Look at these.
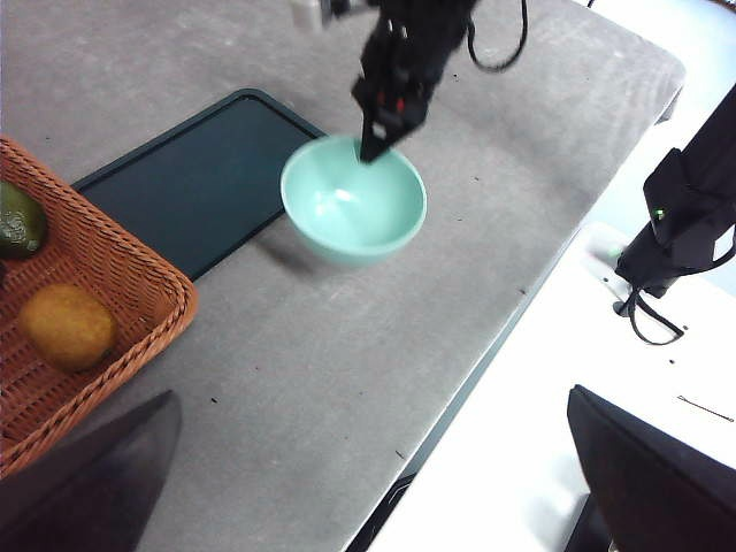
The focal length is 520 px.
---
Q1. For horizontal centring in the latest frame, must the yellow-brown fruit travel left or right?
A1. Right.

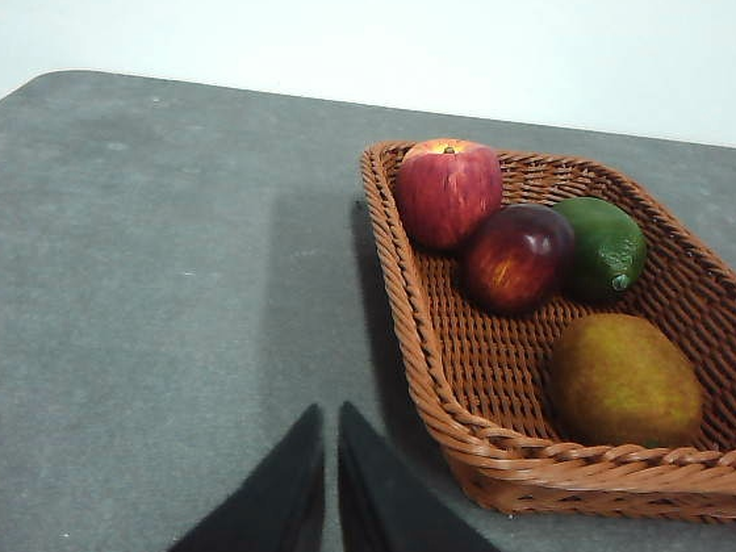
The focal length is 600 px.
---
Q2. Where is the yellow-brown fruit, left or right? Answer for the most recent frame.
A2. Right.

